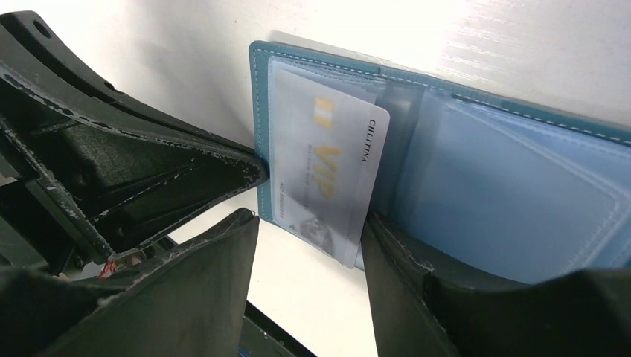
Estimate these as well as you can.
Prompt: Estimate how much forward motion is left before the fingertips come level with the protruding credit card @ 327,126. (in centimetres)
Response: 2.0 cm in the pointing direction.

Prompt: Tell me the sideways distance I'd have to cover to line up with the card holder @ 502,187. (in centimetres)
Response: From here, 6.7 cm right.

Prompt: What's the sideways correction so the jaws line up with the protruding credit card in centimetres?
Response: Roughly 0.9 cm right.

